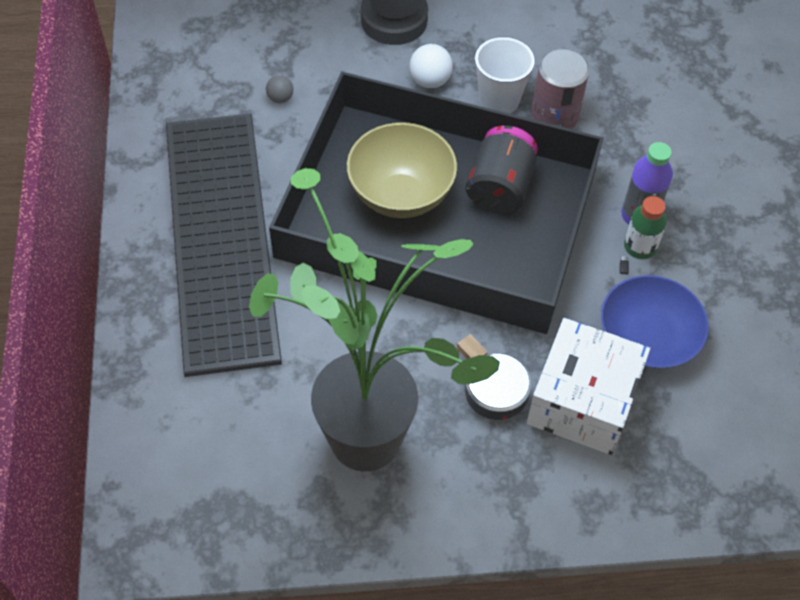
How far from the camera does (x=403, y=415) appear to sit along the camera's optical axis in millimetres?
1409

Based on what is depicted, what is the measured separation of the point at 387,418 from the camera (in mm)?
1407

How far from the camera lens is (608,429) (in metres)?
1.46

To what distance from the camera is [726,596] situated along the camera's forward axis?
6.742 feet

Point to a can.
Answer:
(560, 88)

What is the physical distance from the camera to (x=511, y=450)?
1.51m

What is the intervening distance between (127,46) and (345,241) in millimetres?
791

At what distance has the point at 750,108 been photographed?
5.993ft

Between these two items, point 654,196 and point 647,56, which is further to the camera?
point 647,56

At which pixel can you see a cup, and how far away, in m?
(505, 66), 1.808 m

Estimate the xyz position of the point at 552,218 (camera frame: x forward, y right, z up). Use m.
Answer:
(1.706, 0.221, 0.118)

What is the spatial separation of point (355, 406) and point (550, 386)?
24.9cm

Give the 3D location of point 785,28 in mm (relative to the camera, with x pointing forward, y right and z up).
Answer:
(1918, 628, 442)

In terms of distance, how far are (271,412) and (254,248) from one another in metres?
0.25

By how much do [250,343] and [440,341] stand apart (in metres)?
0.38

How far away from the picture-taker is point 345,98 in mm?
1795

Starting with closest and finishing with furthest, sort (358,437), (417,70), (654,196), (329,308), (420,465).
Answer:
(329,308), (358,437), (420,465), (654,196), (417,70)

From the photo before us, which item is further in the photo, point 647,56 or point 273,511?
point 647,56

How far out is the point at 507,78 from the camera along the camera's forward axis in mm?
1824
